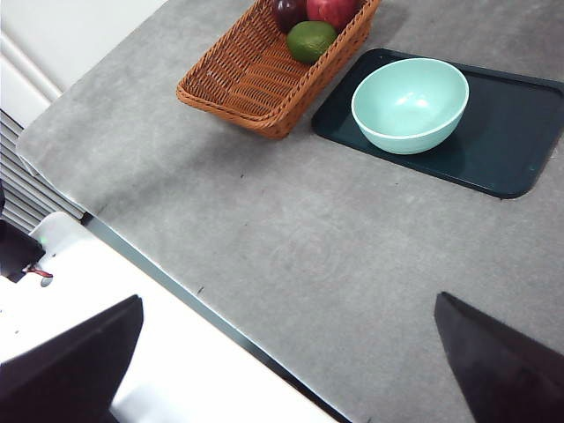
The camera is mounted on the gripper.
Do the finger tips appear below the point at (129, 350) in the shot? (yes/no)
No.

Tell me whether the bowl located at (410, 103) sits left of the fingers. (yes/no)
no

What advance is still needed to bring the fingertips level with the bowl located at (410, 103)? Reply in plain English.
Along the gripper's pointing direction, the bowl located at (410, 103) lies ahead of the fingertips by 390 mm.

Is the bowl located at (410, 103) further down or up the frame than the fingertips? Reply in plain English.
The bowl located at (410, 103) is further up in the frame.

